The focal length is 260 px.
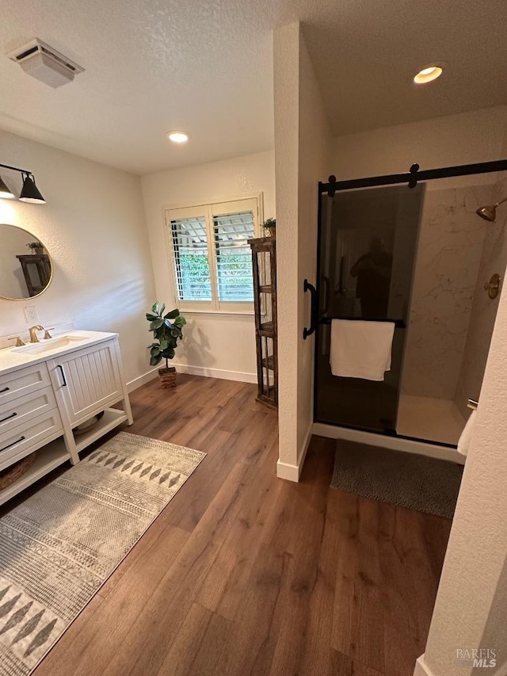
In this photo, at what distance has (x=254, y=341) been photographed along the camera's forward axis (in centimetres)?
307

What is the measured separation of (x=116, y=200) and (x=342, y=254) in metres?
2.47

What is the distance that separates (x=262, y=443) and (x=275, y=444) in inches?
4.0

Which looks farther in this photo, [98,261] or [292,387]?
[98,261]

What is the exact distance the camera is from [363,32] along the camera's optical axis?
3.97 feet

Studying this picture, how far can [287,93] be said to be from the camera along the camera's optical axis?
4.00 feet

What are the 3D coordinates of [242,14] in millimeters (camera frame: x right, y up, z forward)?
(-45, 1352, 1091)

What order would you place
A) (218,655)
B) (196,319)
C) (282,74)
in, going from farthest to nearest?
(196,319) → (282,74) → (218,655)

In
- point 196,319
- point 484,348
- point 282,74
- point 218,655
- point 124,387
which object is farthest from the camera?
point 196,319

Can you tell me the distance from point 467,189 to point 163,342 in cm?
313

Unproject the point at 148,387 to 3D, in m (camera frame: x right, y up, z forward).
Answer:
(-1.29, -0.61, 3.21)

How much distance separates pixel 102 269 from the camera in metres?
2.71

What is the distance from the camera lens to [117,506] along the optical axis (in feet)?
5.24

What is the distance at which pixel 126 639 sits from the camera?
3.37 feet

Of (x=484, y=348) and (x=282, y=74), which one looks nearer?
(x=282, y=74)

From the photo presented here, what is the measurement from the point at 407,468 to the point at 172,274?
3.03 meters

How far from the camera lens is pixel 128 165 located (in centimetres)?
269

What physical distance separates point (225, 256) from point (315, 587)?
275 cm

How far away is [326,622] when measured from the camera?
3.44 feet

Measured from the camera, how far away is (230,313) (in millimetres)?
3061

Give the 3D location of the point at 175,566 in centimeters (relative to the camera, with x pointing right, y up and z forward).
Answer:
(-38, -111, 127)

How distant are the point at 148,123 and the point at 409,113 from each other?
1.92 m

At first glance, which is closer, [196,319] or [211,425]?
[211,425]
